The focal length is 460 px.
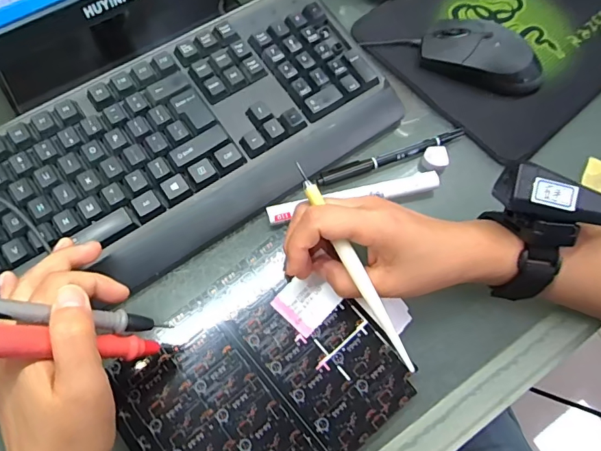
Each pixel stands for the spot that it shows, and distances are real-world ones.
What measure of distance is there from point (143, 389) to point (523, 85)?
1.378ft

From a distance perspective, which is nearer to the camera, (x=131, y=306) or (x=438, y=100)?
(x=131, y=306)

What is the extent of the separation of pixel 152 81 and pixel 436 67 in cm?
26.3

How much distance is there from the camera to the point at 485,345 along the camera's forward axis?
348mm

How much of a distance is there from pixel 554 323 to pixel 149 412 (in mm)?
307

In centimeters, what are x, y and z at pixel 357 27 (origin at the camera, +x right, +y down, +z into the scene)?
(5.6, -19.8, 46.0)

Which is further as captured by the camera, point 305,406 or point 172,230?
point 172,230

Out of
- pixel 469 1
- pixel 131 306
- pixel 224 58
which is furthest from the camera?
pixel 469 1

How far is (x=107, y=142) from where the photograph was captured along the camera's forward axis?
347 millimetres

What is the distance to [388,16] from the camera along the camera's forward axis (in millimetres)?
463

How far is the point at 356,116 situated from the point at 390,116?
3.5 centimetres

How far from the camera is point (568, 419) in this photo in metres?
1.183

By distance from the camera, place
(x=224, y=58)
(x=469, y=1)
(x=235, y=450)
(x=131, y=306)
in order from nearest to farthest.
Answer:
(x=235, y=450) → (x=131, y=306) → (x=224, y=58) → (x=469, y=1)

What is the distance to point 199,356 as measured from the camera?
0.320 m

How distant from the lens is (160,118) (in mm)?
359

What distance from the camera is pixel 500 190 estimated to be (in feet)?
1.032

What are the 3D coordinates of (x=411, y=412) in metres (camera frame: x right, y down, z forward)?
(0.078, 0.132, 0.327)

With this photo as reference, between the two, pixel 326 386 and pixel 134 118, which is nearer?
pixel 326 386

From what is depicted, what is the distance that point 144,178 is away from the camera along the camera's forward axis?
0.344 m

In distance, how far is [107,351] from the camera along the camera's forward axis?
0.254 metres

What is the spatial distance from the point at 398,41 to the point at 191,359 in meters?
0.347

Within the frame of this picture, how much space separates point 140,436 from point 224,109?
24.9 centimetres

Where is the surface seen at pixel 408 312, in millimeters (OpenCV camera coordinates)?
(81, 66, 350)
